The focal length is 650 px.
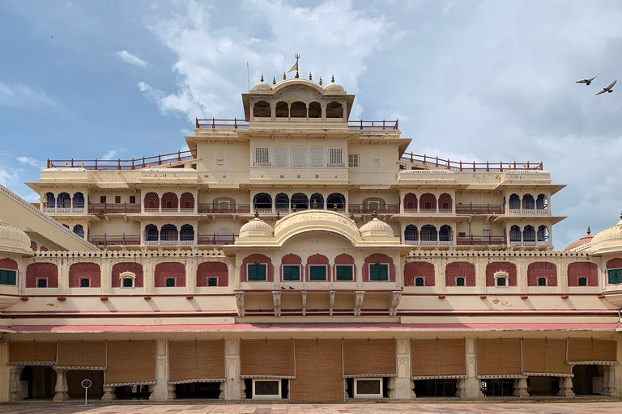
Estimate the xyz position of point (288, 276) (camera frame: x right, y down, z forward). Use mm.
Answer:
(-1140, 3587, 33094)

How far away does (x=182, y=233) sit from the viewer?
4922 cm

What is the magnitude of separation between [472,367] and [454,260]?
5642mm

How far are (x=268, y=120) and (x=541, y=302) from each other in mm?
25122

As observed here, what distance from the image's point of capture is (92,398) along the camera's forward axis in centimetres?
3275

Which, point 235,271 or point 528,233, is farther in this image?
point 528,233

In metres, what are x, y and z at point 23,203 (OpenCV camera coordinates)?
(-16.68, -0.21, 37.56)

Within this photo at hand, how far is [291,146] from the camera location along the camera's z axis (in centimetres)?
4975

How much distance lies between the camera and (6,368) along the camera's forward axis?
31.9 m

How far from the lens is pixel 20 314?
32.7 meters

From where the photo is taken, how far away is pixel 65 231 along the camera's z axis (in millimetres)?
41719

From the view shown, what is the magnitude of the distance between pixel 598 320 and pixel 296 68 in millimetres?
29745

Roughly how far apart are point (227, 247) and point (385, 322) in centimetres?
907

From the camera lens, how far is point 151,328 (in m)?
31.8

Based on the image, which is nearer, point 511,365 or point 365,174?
point 511,365

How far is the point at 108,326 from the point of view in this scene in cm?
3266

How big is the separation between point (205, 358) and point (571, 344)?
18.8 m

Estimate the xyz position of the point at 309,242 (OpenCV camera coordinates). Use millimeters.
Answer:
(-63, 1864, 33438)

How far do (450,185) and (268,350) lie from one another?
76.3 ft

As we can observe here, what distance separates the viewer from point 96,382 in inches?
1372

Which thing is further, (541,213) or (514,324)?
(541,213)
